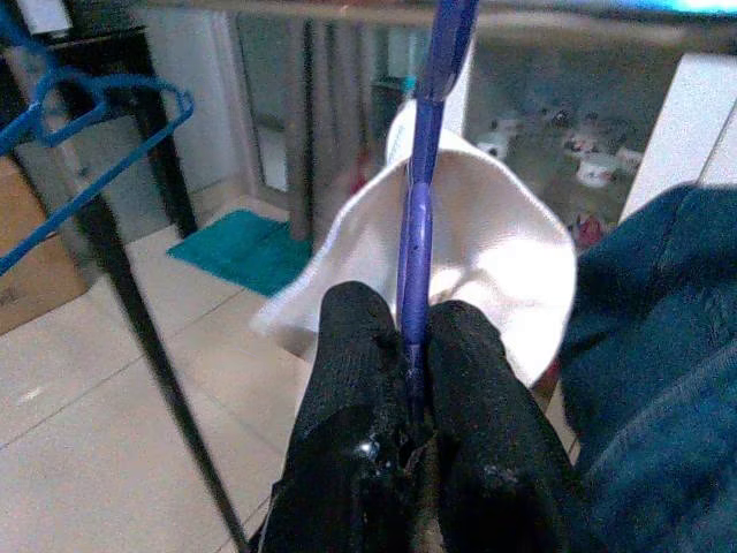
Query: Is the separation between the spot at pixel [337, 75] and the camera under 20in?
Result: no
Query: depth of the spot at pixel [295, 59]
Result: approximately 1050mm
